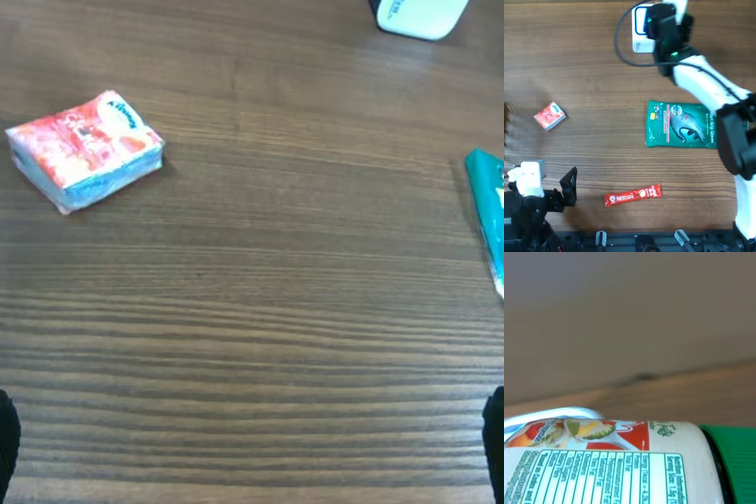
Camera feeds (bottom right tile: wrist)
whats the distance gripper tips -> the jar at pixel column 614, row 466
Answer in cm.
approx. 4.1 cm

